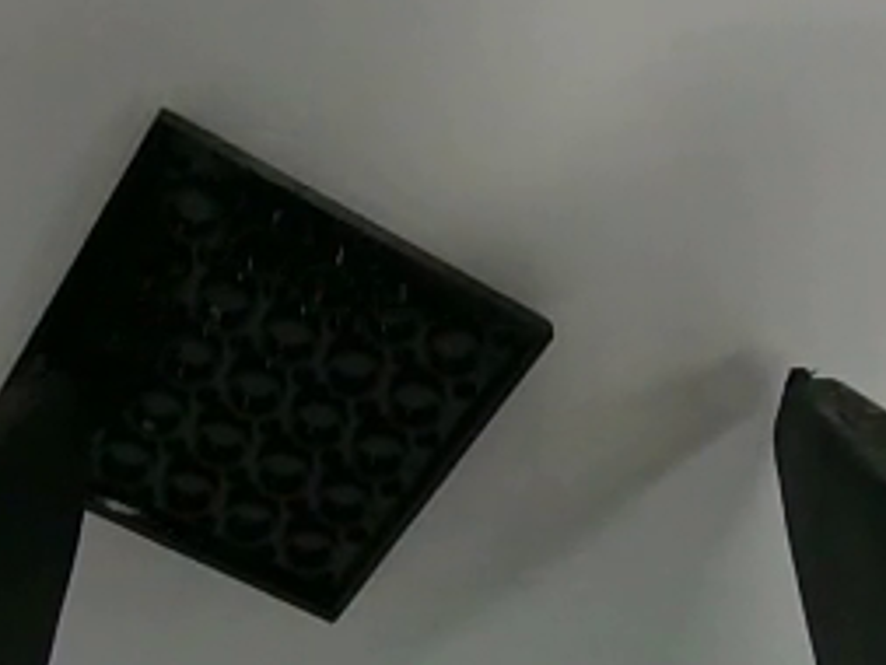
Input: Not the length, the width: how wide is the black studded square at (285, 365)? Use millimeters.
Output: 47
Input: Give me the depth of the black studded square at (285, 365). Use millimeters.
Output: 151
